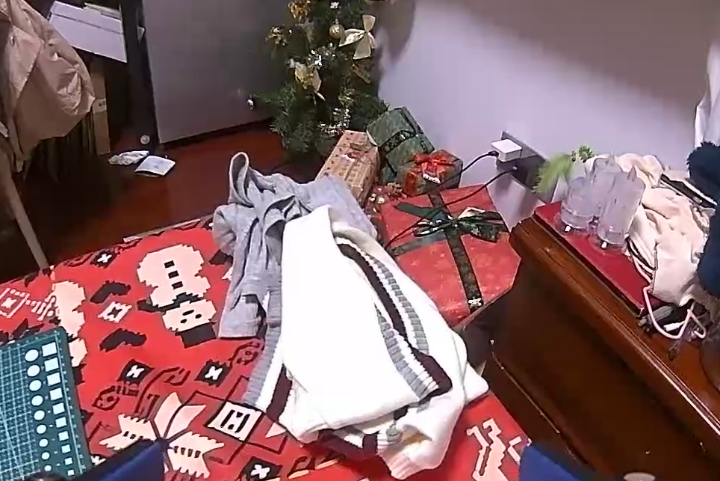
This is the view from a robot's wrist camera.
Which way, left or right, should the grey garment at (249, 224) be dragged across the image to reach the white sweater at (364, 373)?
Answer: Right.
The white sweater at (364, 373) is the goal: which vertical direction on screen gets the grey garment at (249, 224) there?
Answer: Down.
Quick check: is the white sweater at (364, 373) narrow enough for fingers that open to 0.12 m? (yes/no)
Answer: No.
